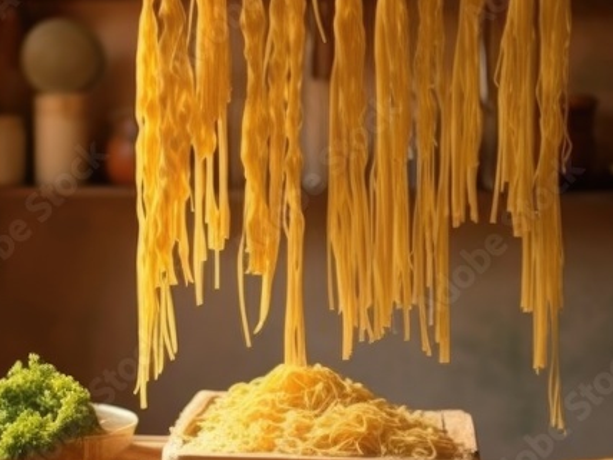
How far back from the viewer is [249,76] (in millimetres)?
2640

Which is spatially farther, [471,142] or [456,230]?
[456,230]

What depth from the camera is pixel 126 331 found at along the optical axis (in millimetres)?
4943

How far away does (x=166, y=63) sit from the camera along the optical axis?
8.60 ft

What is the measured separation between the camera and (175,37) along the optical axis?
2611mm

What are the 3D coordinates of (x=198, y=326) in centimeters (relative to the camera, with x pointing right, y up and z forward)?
(-33, -30, 492)

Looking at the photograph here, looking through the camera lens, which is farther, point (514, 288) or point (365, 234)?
point (514, 288)

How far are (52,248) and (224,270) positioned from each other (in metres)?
0.55

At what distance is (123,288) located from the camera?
4938mm

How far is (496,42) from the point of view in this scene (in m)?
4.65

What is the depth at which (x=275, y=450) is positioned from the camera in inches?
99.4

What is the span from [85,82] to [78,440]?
2218 mm

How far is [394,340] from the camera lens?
190 inches

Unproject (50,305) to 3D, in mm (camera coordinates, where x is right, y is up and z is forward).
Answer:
(-803, -239, 4963)

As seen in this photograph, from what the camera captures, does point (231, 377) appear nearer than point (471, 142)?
No

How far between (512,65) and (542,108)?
0.08 meters

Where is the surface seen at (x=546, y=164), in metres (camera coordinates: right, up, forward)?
(0.38, 0.10, 2.57)

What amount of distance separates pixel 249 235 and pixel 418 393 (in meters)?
2.32

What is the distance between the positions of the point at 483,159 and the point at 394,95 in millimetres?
1873

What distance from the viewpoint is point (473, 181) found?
2.58m

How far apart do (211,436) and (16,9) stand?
2541 millimetres
